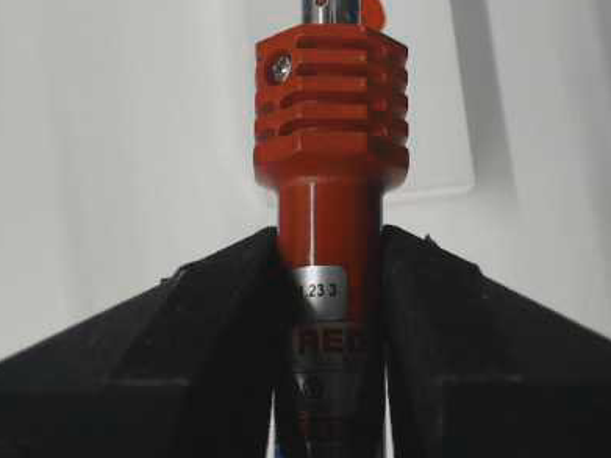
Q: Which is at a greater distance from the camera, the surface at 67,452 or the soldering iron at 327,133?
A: soldering iron at 327,133
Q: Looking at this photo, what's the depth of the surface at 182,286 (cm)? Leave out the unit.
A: 11.6
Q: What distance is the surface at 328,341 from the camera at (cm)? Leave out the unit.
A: 14.4
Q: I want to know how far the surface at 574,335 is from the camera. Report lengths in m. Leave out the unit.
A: 0.095
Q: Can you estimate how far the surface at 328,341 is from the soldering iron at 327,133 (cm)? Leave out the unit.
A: 3.0
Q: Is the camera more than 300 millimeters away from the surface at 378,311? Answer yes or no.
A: no
